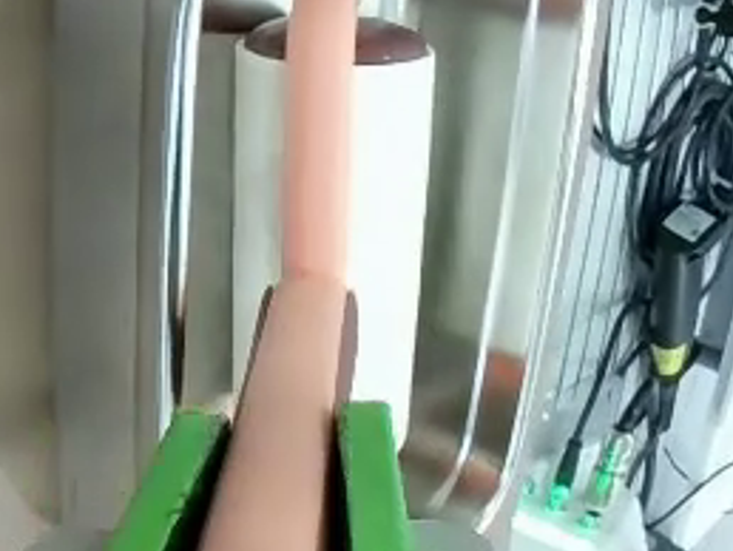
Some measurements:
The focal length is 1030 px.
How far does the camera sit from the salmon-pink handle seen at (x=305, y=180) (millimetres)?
It's roughly 186 millimetres from the lens.
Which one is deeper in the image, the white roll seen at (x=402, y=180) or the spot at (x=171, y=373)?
The farther one is the white roll seen at (x=402, y=180).
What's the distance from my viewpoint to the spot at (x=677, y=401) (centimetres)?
96.2 centimetres or so.
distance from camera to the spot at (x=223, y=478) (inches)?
Close to 5.4 inches.
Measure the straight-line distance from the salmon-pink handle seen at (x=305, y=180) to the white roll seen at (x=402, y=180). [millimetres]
About 36 millimetres apart.
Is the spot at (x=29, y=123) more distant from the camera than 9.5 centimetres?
yes
